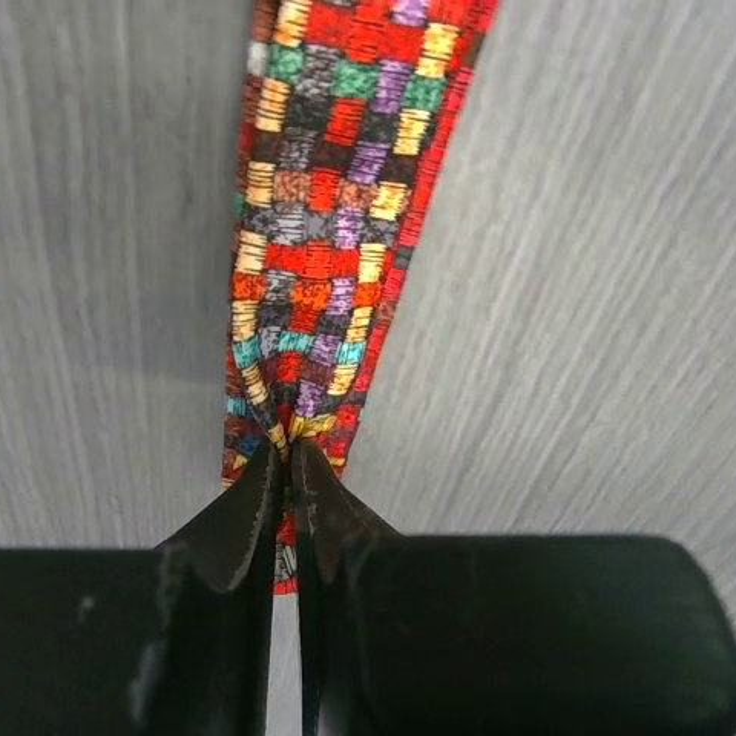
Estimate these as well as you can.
To be level with the woven strap, the gripper must still advance 28 mm.
The lateral move that lines the hand up with the woven strap is 13 mm right.
